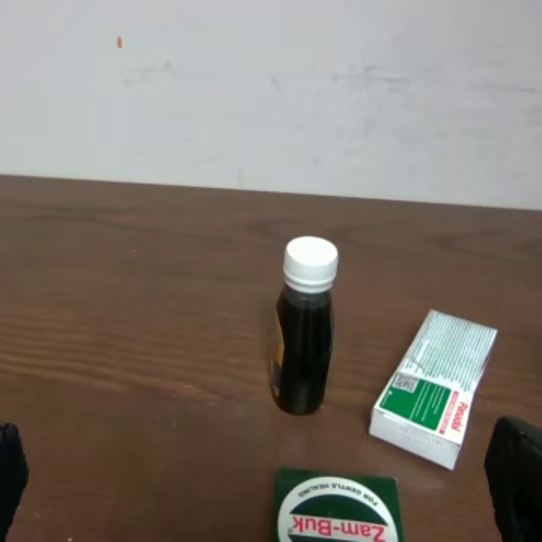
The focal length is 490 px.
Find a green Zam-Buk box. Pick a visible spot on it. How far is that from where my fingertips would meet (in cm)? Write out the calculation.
Where the fingertips would meet: pixel (239, 445), depth ≈ 9.5 cm
Green Zam-Buk box: pixel (336, 511), depth ≈ 23.3 cm
Ahead = object depth − fingertip depth = 23.3 − 9.5 = 13.8 cm
Right of the fingertips ≈ 4.5 cm
Down from the fingertips ≈ 8.1 cm
Straight-line distance = √(ahead² + right² + down²) = √(13.8² + 4.5² + 8.1²) = 16.6 cm
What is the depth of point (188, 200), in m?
0.588
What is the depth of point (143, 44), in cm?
53.6
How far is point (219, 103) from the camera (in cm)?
56.4
